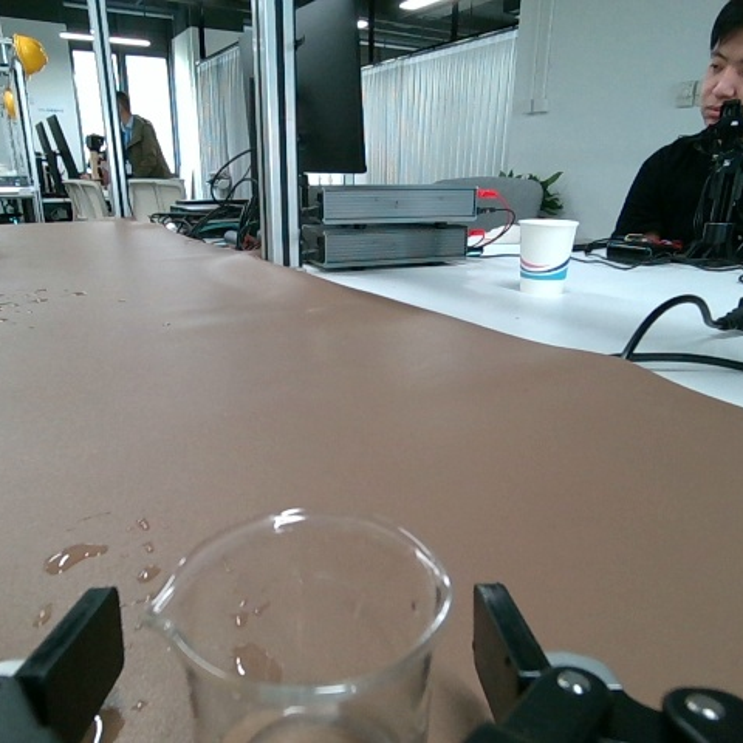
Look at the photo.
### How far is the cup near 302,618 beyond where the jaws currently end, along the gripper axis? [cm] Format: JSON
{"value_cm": 2}

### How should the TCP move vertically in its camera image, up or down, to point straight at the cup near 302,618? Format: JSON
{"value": "down"}

